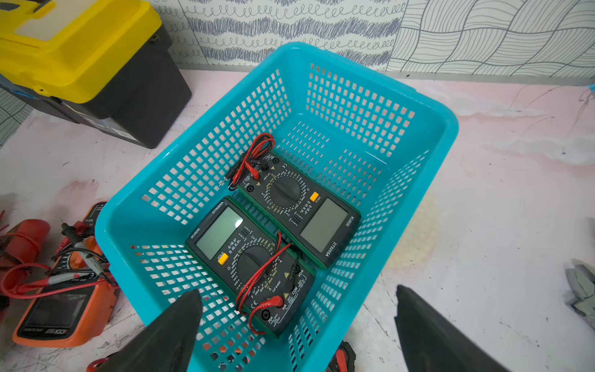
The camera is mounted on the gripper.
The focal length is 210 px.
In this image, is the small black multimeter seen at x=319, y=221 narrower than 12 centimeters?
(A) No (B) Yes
B
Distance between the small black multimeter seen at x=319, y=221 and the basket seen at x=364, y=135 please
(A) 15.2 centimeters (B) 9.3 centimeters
A
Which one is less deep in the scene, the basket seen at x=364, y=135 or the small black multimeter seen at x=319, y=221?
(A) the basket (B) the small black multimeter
B
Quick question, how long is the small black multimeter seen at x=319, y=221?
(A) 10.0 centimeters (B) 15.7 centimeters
B
